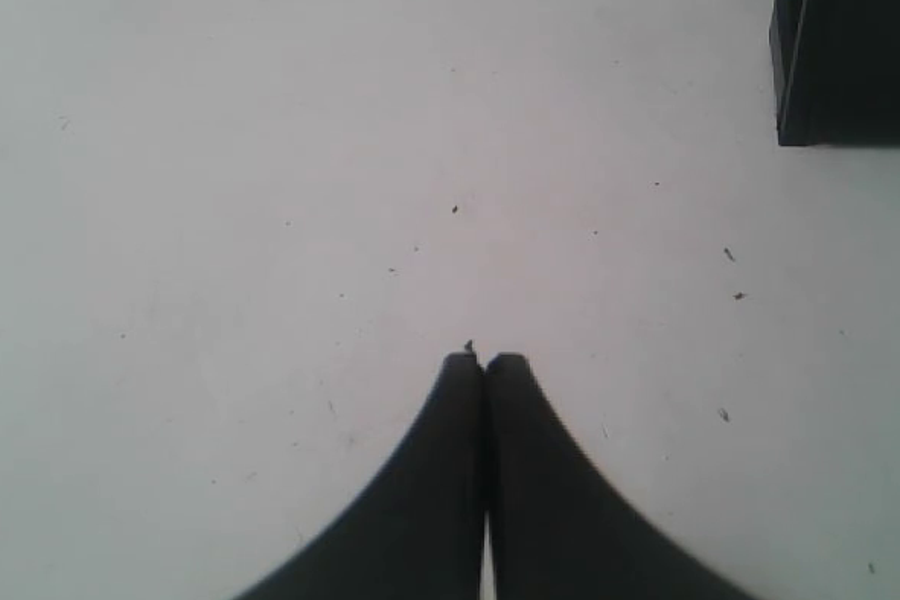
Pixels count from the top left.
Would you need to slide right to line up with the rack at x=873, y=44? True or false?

True

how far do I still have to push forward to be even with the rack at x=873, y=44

Approx. 11.7 inches

